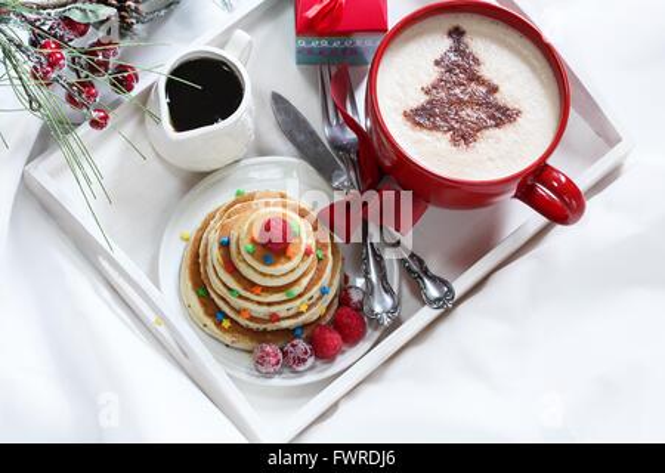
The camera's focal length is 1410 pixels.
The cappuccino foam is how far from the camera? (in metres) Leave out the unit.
0.911

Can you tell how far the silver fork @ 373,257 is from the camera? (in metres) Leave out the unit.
0.952

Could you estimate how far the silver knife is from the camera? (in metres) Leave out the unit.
0.975

